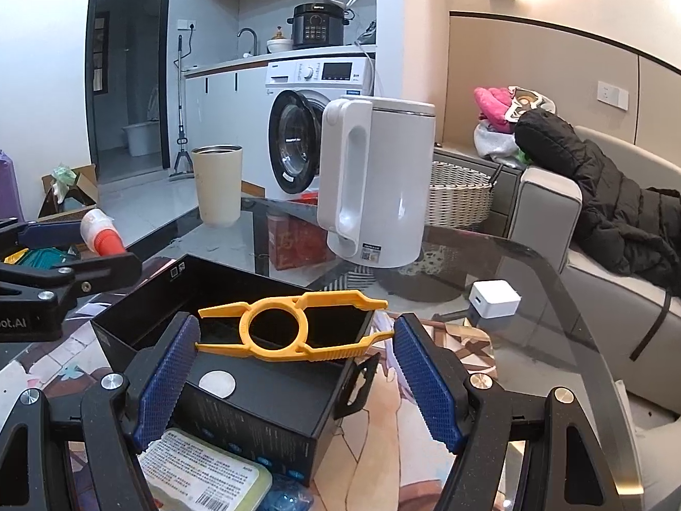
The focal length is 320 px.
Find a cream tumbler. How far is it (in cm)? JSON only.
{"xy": [217, 165], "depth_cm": 46.4}
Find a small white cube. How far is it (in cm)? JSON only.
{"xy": [493, 298], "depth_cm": 31.1}
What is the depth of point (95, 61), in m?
3.219
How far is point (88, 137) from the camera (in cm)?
140.0
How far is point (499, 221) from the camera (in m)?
1.038
